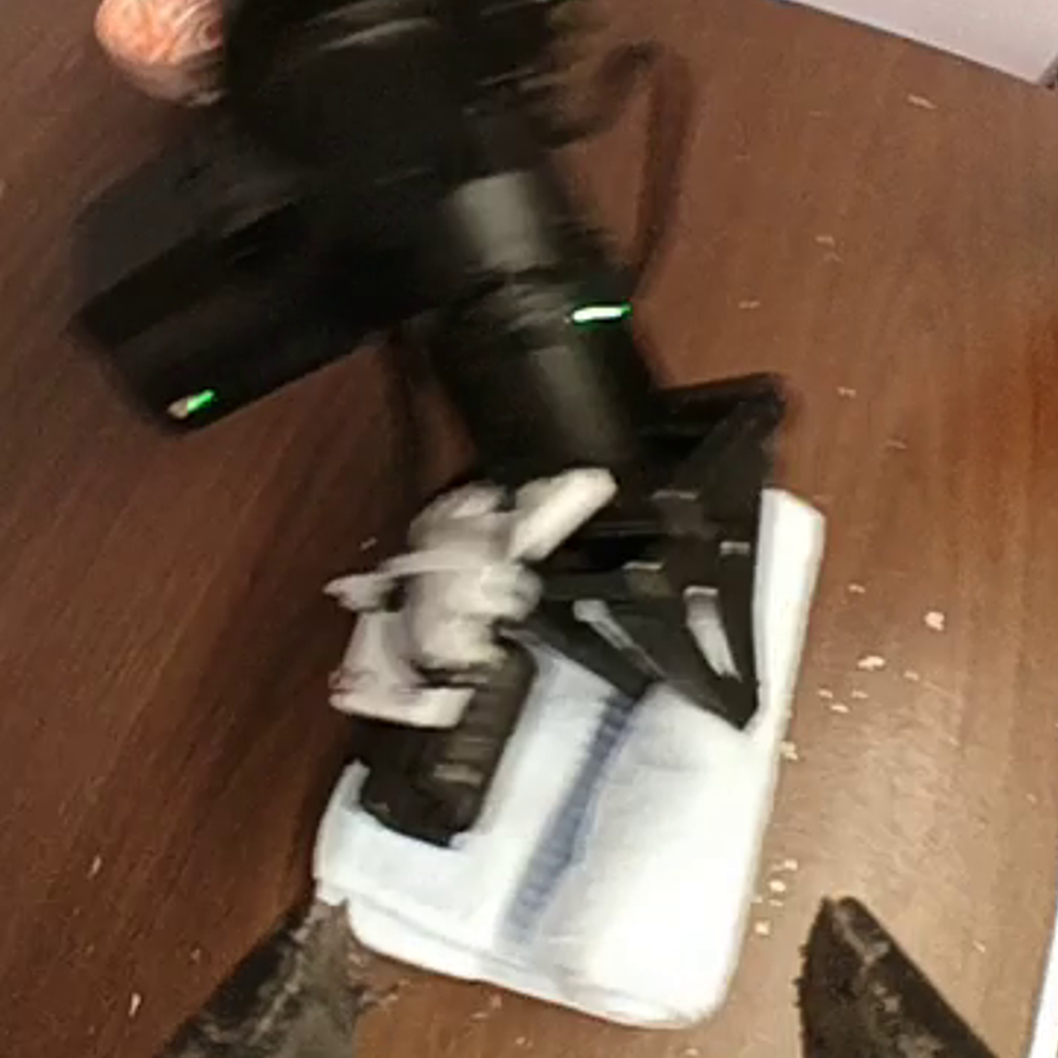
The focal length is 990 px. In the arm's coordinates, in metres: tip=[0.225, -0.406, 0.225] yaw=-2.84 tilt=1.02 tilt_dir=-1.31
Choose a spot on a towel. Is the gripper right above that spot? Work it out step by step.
Towel: at (593, 895)
Where the gripper would land: (516, 1001)
Offset right in the image ≈ 0.021 m
Offset up in the image ≈ 0.032 m
Image right, in the arm's axes = (cos(yaw), sin(yaw)) = (cos(-2.84), sin(-2.84)) = (-0.955, -0.297)
Image up, in the arm's axes = (-sin(yaw), cos(yaw)) = (0.297, -0.955)
Move = offset right × image right + offset up × image up = 0.021 × (-0.955, -0.297) + 0.032 × (0.297, -0.955) = (-0.011, -0.037) m
Goal = tip + move = (0.225, -0.406) + (-0.011, -0.037) = (0.214, -0.443) m
Length of the move = √((-0.011)² + (-0.037)²) = 0.039 m
Lined up (within 0.02 m)? 0.039 ≥ 0.02, so no
